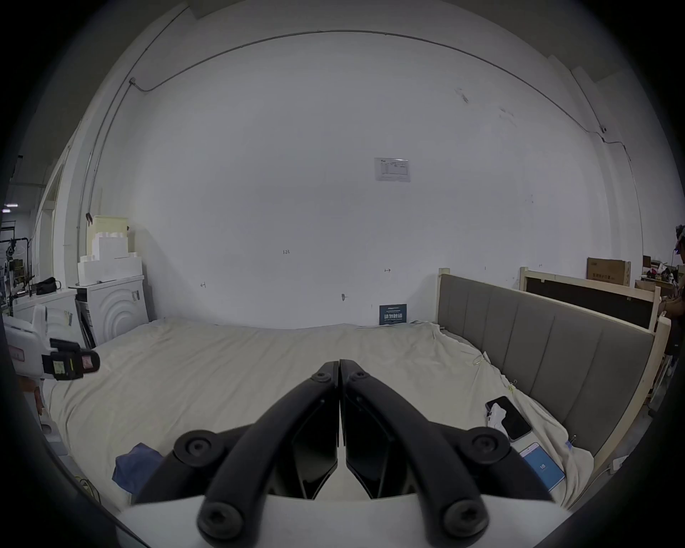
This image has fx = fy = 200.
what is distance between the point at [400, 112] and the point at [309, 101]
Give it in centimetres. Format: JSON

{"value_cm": 64.8}

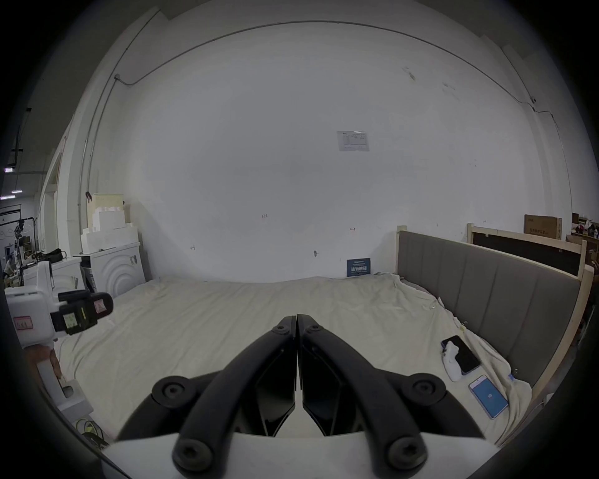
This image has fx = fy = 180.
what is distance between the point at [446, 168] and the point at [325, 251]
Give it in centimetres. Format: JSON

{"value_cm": 125.8}

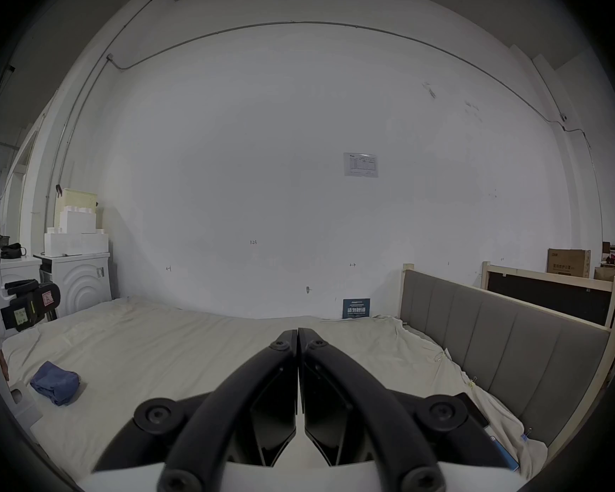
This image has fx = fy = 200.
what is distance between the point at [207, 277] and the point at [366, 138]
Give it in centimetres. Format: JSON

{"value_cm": 139.2}

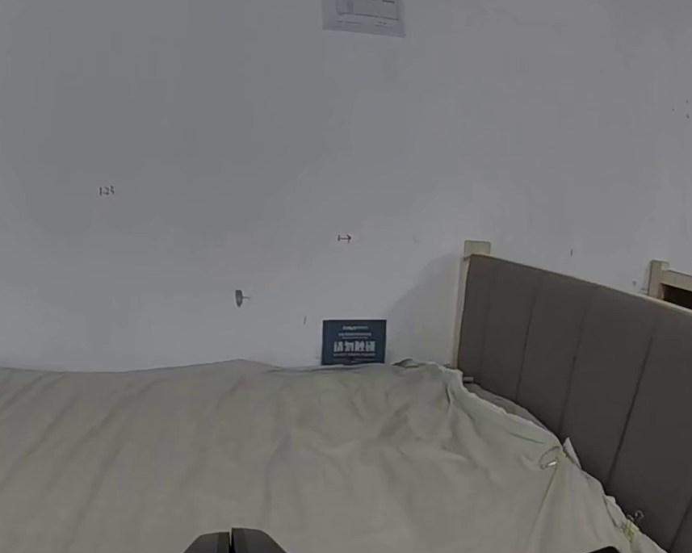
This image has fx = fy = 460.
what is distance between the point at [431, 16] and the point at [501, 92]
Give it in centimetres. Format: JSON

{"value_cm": 28.5}

